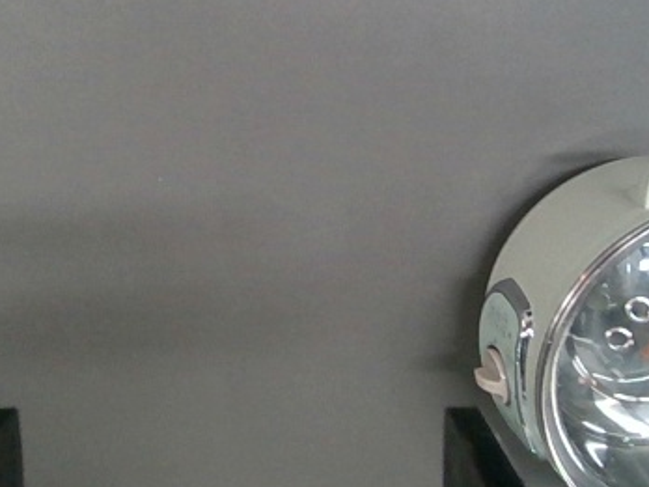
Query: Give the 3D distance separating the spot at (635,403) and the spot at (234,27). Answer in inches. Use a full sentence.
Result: As the crow flies, the spot at (635,403) to the spot at (234,27) is 16 inches.
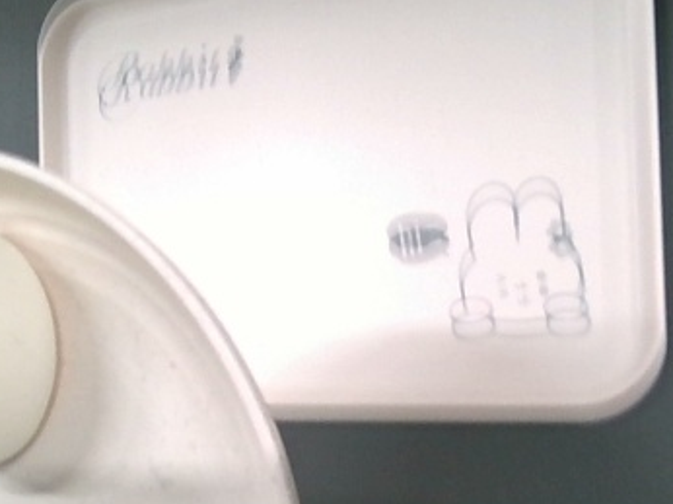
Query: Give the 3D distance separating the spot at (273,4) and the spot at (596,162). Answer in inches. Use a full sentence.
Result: As the crow flies, the spot at (273,4) to the spot at (596,162) is 7 inches.
